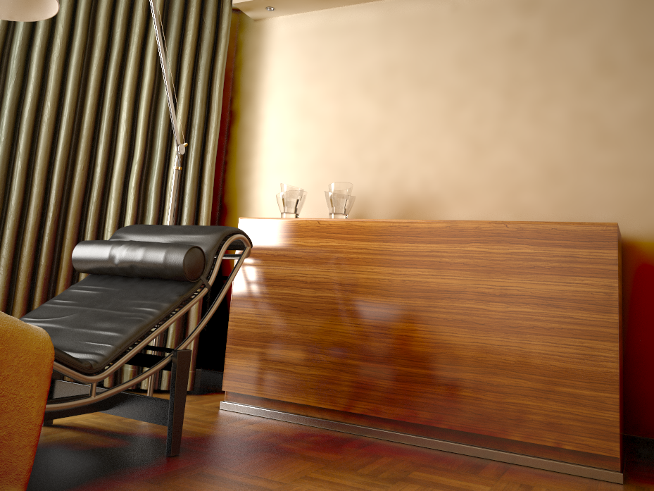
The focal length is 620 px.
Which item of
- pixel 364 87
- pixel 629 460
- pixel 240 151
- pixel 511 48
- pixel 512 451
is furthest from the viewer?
pixel 240 151

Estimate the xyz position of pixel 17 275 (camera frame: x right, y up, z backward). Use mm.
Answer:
(-1540, -145, -3120)

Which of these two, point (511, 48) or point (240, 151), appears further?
point (240, 151)

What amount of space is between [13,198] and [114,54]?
92cm

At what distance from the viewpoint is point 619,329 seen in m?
2.35

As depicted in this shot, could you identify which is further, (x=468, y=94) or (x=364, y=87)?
(x=364, y=87)

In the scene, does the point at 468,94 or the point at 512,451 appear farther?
the point at 468,94

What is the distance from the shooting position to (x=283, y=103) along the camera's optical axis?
138 inches

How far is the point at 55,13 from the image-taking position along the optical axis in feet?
6.53

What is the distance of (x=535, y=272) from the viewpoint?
2393 millimetres

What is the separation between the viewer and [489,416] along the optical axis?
2.43m

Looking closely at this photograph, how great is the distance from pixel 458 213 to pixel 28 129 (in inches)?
86.6

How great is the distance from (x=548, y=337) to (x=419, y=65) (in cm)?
154

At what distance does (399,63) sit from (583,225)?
137cm

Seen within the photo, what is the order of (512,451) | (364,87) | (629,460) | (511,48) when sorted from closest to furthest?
1. (512,451)
2. (629,460)
3. (511,48)
4. (364,87)

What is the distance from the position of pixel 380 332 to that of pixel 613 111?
1423 mm

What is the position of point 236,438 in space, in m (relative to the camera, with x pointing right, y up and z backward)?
(-0.34, -0.73, -2.45)

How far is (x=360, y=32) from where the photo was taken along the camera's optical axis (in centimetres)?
334

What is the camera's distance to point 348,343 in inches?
107

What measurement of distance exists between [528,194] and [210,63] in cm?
189

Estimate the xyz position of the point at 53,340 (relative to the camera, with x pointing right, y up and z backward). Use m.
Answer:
(-0.88, -0.30, -2.05)

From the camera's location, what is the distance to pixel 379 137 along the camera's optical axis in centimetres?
322

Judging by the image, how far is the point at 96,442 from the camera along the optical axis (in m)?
2.24
